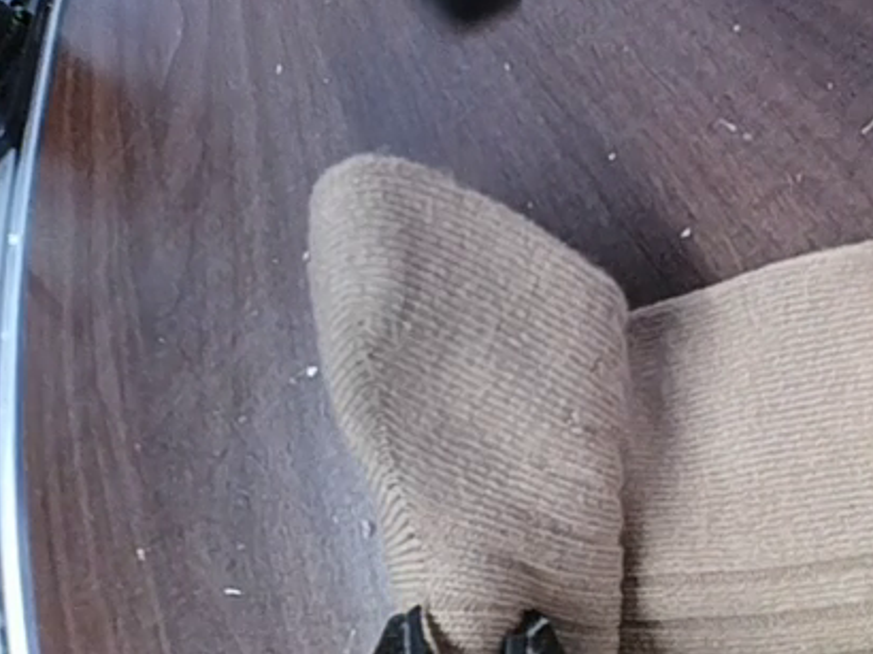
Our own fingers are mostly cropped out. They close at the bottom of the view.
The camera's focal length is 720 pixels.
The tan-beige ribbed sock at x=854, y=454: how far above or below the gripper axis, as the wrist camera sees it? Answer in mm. up: 30
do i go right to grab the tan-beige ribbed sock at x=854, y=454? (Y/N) Y
